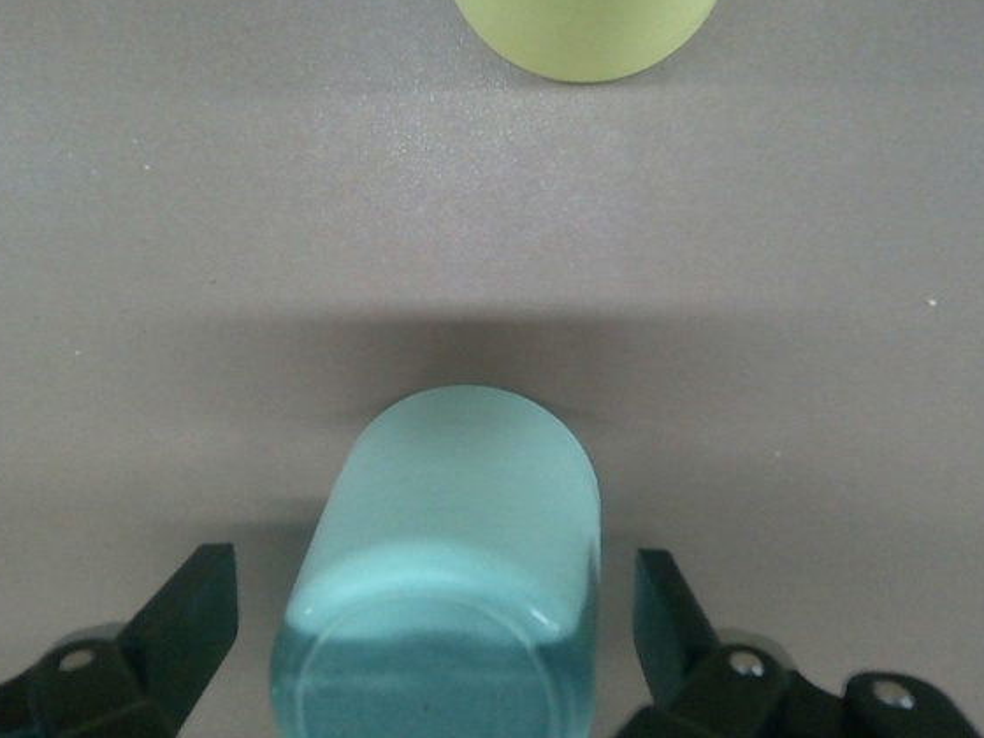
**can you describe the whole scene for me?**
a close-up view looks down at a plain gray-brown surface with a few tiny specks on it. a shiny teal cup is upside down near the bottom, with a black gripper finger on either side of it. the rounded edge of something yellow-green pokes in at the top, and soft shadows fall across the surface.

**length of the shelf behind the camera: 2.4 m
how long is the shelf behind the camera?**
2.4 m

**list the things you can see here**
a teal cup, part of a rounded yellow-green object, two black gripper fingers and a gray surface.

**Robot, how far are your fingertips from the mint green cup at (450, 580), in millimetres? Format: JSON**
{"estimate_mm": 57}

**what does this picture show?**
an upside-down teal cup sits between two black gripper fingers on a grayish surface, with part of a yellow-green object at the top edge.

